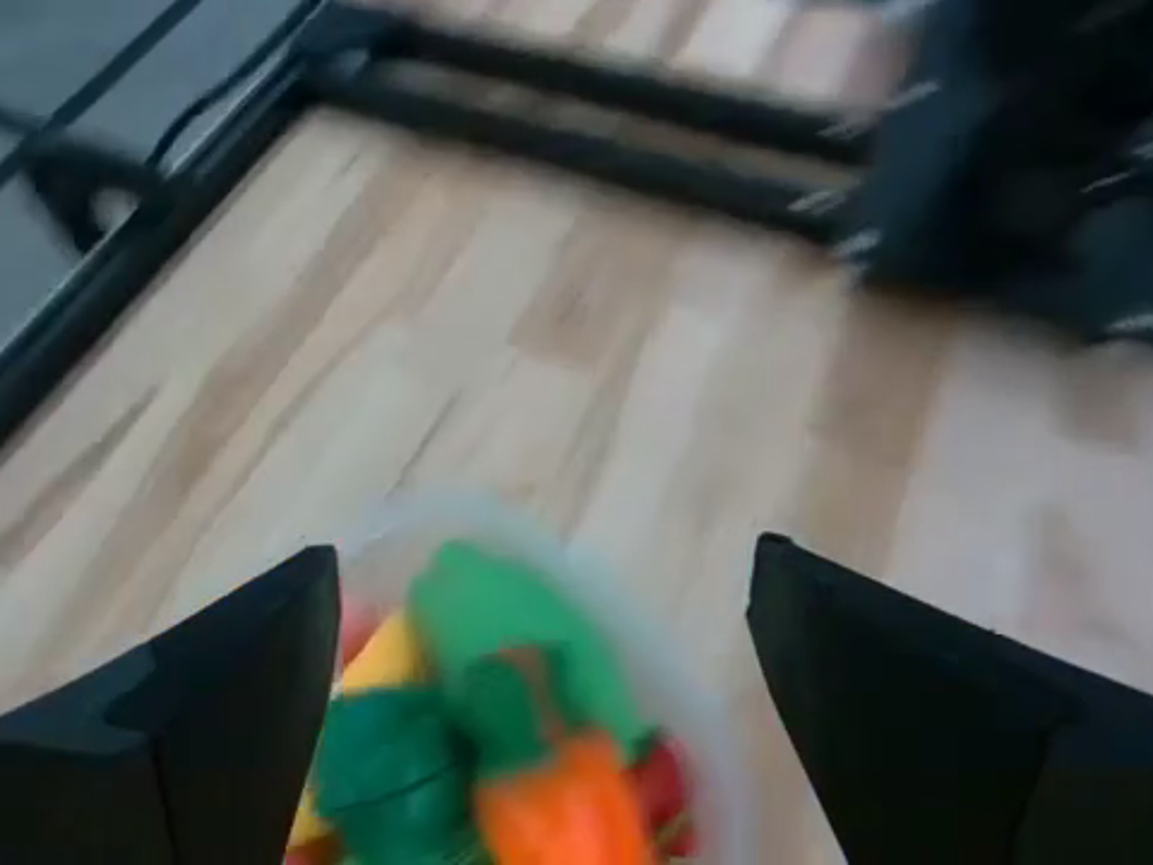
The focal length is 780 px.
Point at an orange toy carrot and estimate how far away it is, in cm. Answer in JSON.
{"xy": [558, 808], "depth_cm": 18.3}
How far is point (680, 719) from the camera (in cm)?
26.8
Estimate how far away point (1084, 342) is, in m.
0.326
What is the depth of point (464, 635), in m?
0.240
